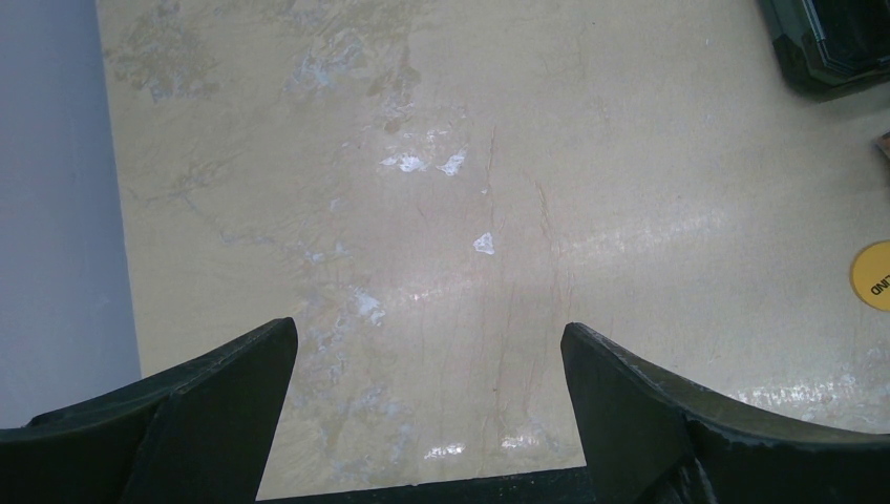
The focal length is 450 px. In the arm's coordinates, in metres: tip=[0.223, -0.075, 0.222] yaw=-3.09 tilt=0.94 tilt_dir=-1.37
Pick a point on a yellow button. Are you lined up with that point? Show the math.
Yellow button: at (869, 272)
Where the gripper would land if lowered vertically: (495, 308)
Gap right in the picture ≈ 0.258 m
Gap up in the picture ≈ 0.027 m
Picture right, in the arm's axes = (cos(yaw), sin(yaw)) = (cos(-3.09), sin(-3.09)) = (-0.999, -0.052)
Picture up, in the arm's axes = (-sin(yaw), cos(yaw)) = (0.052, -0.999)
Move = gap right · picture right + gap up · picture up = 0.258 · (-0.999, -0.052) + 0.027 · (0.052, -0.999) = (-0.256, -0.040) m
Goal = tip + move = (0.223, -0.075) + (-0.256, -0.040) = (-0.033, -0.115) m
Distance to move = √((-0.256)² + (-0.040)²) = 0.259 m
Lined up (within 0.02 m)? 0.259 ≥ 0.02, so no
